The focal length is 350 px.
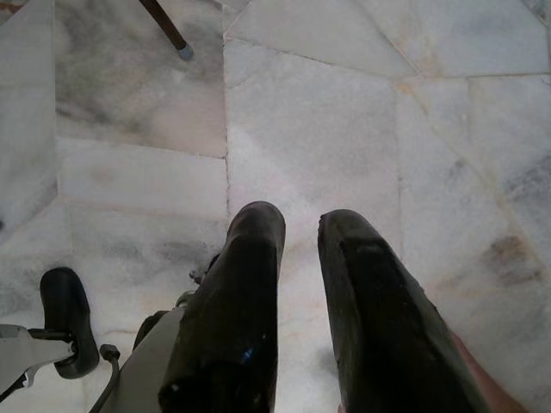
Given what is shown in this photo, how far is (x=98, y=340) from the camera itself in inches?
25.04

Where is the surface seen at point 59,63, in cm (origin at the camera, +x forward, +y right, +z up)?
(64.2, -39.6, 26.0)

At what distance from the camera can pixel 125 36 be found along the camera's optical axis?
0.645 m

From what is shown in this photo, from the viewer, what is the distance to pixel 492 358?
660 millimetres

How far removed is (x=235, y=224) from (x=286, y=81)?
61.1 cm

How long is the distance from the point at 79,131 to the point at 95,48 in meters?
0.157

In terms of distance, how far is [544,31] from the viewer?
674mm

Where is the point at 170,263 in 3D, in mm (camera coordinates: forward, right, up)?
(638, -190, -110)

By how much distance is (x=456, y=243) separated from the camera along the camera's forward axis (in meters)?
0.659

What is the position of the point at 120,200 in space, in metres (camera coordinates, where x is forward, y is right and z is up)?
(0.635, -0.281, 0.005)

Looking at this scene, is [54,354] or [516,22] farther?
[516,22]

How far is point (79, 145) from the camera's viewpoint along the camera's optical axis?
637 mm

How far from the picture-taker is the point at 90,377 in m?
0.640

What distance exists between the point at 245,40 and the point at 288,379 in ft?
2.092

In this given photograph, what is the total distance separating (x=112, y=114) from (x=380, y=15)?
21.24 inches

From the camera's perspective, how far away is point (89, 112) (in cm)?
63.9

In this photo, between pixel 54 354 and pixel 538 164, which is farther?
pixel 538 164

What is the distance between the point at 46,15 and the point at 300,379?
0.824 metres

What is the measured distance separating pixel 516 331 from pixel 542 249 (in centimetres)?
16.6

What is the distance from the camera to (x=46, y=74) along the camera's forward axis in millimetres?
641
